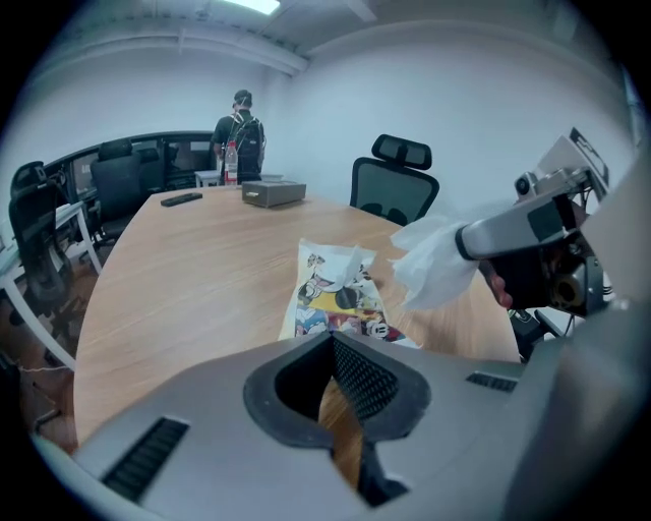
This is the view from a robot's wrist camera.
[request] How far does the camera sit from the spot at (241, 133) in cm?
[reply] Around 96.3 centimetres
[request] If I'm looking through this camera, how far away is the spot at (410, 171) in cm?
[reply] Around 77.8 centimetres
[request] How far away from the viewer does the spot at (456, 195) sit in cm?
[reply] Around 93.4 centimetres
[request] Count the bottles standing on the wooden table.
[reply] There is one bottle on the table.
[request] How much further away from here is the pack at (335, 289) than the spot at (432, 268) in cm?
[reply] Around 4.5 centimetres
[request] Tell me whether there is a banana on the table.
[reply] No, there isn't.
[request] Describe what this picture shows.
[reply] A robot gripper holds a thin white tissue-like sheet over a wooden table beside a colourful cartoon-printed packet, in an office with dark chairs and someone wearing a backpack in the background.
